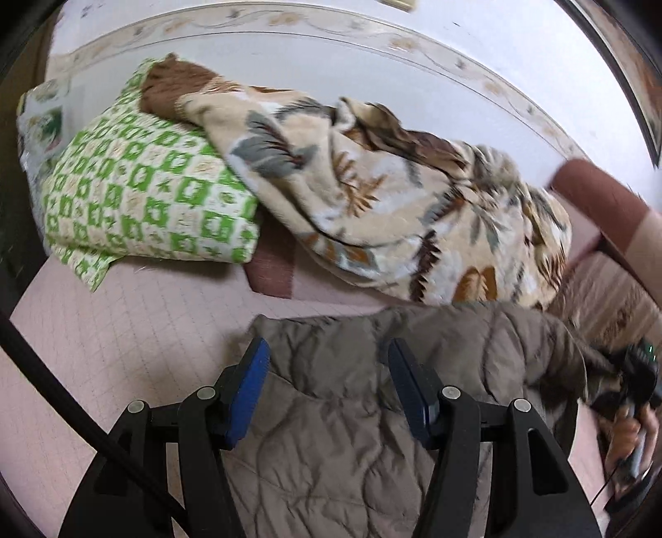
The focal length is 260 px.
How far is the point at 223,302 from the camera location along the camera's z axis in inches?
16.13

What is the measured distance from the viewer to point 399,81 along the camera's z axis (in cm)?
48.7

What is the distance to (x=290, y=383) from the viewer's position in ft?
0.78

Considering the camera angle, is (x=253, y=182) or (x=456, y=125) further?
(x=456, y=125)

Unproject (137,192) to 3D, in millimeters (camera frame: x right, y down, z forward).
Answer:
(-273, -118, 270)

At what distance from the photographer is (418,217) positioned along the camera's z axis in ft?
1.40

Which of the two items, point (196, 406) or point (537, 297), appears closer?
point (196, 406)

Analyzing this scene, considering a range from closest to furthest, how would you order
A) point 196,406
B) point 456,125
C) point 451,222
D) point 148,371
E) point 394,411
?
point 196,406, point 394,411, point 148,371, point 451,222, point 456,125

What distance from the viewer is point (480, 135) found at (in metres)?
0.57

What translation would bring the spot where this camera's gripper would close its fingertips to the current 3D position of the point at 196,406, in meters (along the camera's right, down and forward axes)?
(-0.041, 0.006, -0.067)

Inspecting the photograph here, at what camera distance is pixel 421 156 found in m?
0.45

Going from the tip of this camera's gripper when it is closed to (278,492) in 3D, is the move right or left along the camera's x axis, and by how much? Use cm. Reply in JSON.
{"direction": "left", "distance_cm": 4.7}

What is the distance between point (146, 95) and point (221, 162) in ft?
0.91

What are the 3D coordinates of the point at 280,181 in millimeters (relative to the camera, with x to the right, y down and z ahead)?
(-68, -130, 329)

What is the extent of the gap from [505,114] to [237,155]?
77.1 cm

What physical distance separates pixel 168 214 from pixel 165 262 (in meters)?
0.17

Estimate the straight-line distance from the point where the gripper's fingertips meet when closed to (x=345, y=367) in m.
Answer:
0.13

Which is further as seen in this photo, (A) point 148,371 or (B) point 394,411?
(A) point 148,371

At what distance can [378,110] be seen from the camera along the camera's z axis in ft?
1.45

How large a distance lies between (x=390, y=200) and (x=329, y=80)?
356 millimetres

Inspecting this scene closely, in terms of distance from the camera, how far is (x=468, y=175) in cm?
50.1

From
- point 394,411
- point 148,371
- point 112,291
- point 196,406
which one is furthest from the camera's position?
point 112,291

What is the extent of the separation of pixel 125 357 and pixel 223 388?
342 millimetres

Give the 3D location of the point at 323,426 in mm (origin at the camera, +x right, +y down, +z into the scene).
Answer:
(-6, 139, 206)

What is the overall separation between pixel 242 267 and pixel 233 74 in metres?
0.48

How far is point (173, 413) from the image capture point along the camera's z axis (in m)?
0.06

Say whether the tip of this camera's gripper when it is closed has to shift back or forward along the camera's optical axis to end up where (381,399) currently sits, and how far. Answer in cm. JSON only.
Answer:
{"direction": "forward", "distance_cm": 10.9}
